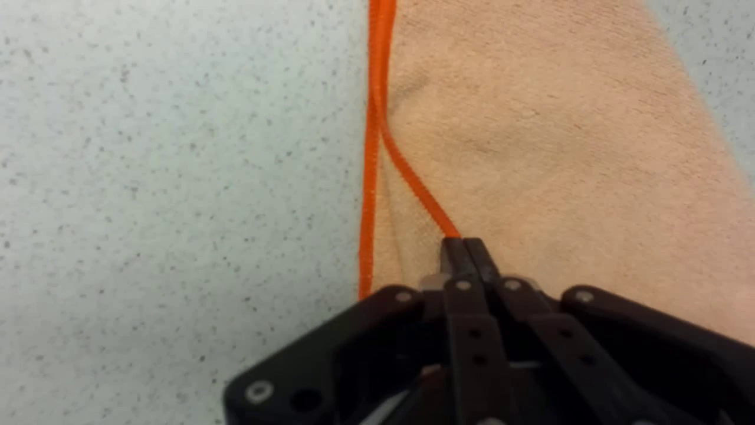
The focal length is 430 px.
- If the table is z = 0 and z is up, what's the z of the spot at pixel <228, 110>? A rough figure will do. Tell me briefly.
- Relative to the table, the height of the spot at pixel <228, 110> is 0 cm.
